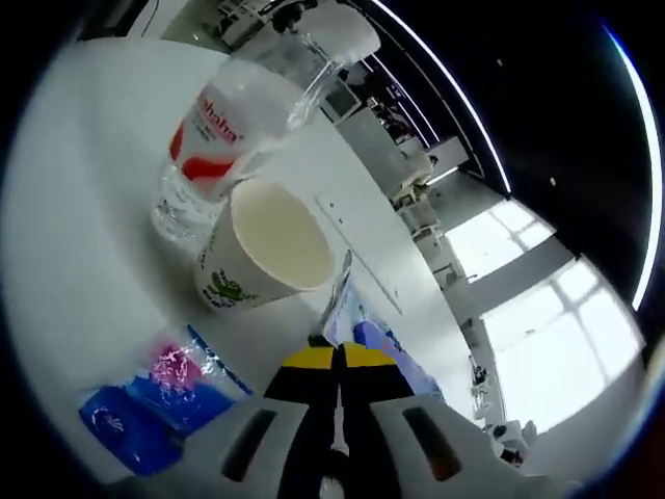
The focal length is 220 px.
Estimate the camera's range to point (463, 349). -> 99.4 cm.
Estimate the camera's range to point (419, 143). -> 501.7 cm.
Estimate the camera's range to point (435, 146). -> 472.0 cm.
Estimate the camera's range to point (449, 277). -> 261.8 cm.
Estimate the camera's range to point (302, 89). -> 7.6 cm.
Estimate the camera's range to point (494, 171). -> 386.0 cm.
